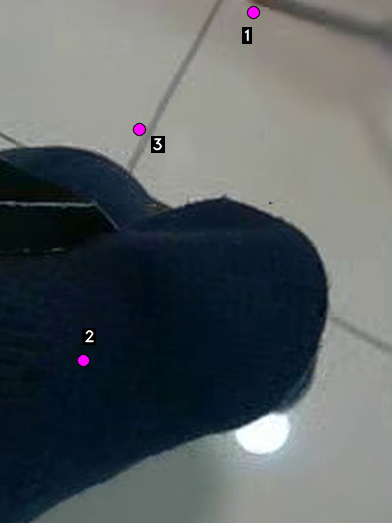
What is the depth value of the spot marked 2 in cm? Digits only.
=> 7.5
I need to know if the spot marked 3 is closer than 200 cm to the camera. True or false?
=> True
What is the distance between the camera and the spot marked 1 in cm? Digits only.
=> 88.8
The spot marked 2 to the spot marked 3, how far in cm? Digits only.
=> 76.0
